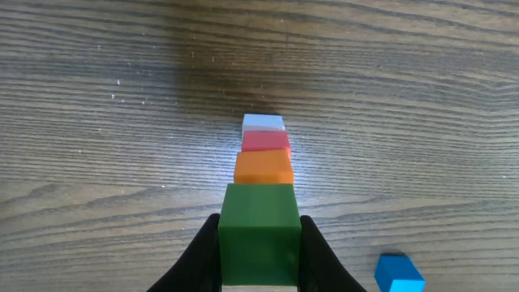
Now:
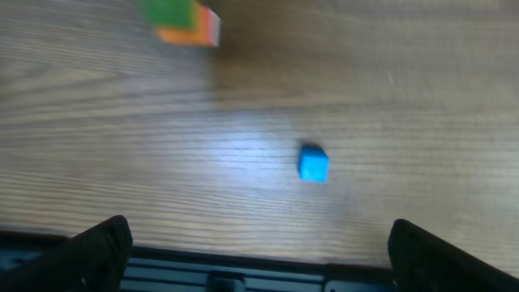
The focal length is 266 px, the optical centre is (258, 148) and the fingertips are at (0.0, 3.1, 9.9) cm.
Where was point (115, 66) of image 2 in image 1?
[143, 180]
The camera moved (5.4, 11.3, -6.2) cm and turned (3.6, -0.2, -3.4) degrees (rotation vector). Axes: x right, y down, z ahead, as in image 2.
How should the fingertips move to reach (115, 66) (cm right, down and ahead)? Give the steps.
Match in image 1: (143, 180)
Lens distortion: small
With the camera's turn undone = (143, 180) rotated by (-3.6, 0.2, 3.4) degrees = (141, 190)
Parallax in y = 190 − 66 = 124 px
Pixels from centre = 190 − 148 = 42 px
Depth = (focal length × move down − pixels from centre × move ahead) / parallax = (266 × 11.3 − 42 × (-6.2)) / 124 = (3005.8 − (-260.4)) / 124 = 3266.2 / 124 = 26.3 cm
Right of the camera = (x − centre x) × depth / focal length = (115 − 258) × 26.3 / 266 = -14.1 cm
Down from the camera = (y − centre y) × depth / focal length = (66 − 148) × 26.3 / 266 = -8.1 cm
From the fingertips = (right, down, depth) − fingertips = (-14.1, -8.1, 26.3) − (0.0, 3.1, 9.9) = (-14.1, -11.2, 16.4) cm
Would the fingertips close on that exact spot? no
